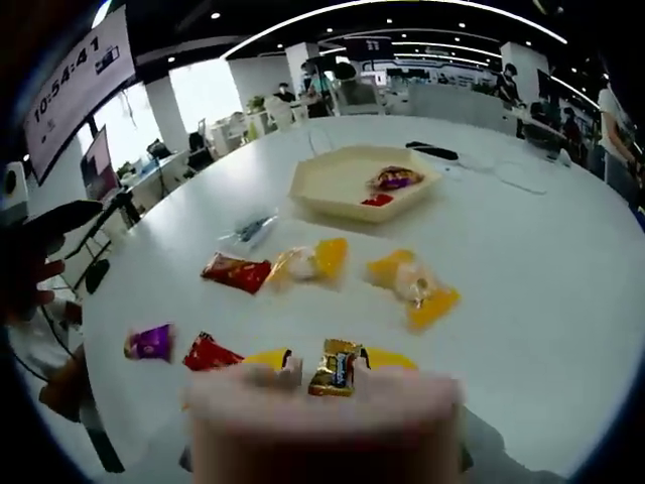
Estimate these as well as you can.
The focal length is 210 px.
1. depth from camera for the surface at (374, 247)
8 inches
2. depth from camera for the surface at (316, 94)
125 inches
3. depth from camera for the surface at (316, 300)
7 inches
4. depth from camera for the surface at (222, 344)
6 inches
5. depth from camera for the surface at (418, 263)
7 inches
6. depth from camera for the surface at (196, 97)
127 inches
